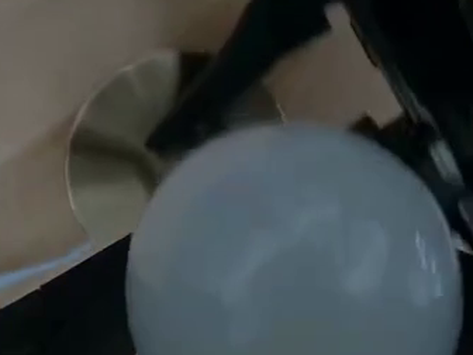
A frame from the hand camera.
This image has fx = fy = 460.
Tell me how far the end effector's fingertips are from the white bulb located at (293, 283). It's 4.0 centimetres.
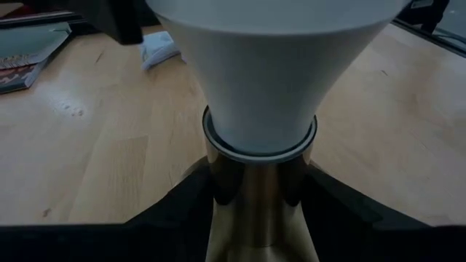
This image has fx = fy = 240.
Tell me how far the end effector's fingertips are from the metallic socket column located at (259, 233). It's 2.6 centimetres.
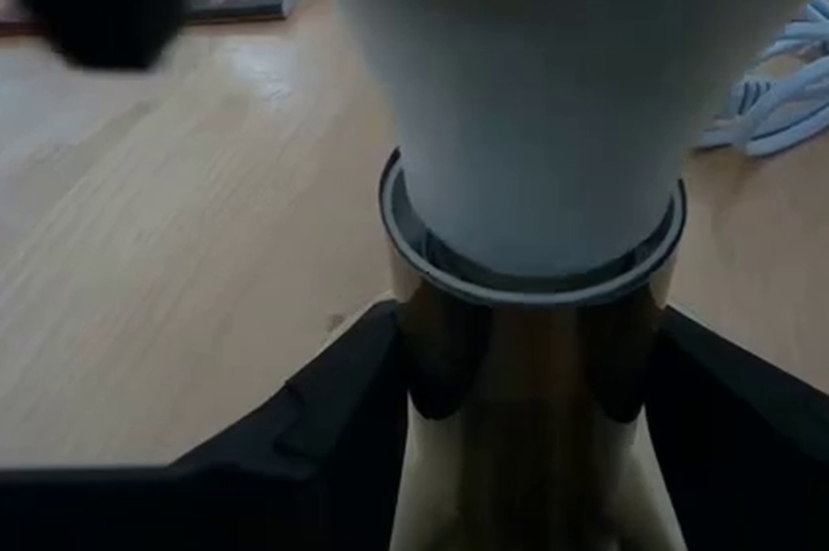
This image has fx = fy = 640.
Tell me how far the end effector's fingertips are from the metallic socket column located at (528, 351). It's 3.3 centimetres.
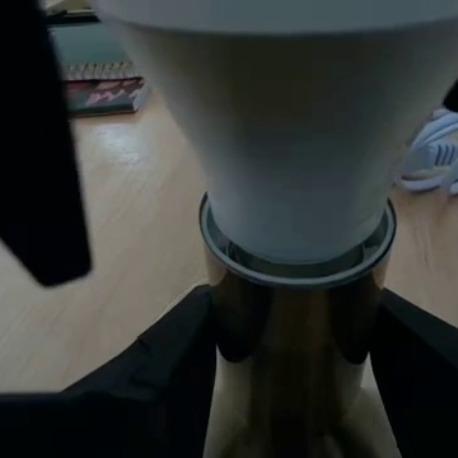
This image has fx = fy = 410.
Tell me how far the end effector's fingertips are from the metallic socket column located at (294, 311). It's 3.3 centimetres.
